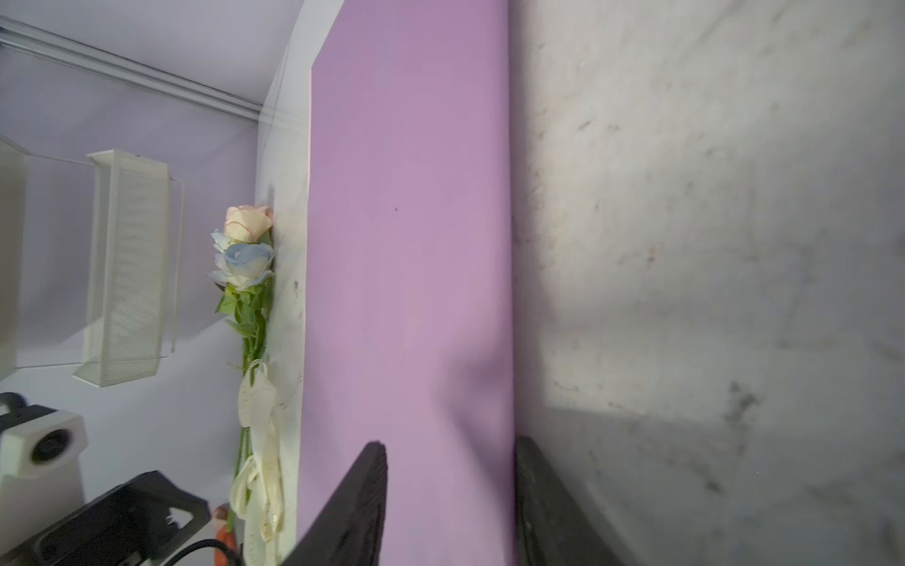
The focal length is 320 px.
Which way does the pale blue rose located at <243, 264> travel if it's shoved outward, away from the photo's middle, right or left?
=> Left
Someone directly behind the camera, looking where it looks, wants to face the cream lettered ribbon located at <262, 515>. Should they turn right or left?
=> Left
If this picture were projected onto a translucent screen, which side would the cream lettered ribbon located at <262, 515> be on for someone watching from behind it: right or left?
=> Right
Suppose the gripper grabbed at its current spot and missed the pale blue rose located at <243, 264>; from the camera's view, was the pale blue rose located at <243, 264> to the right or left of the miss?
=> Left
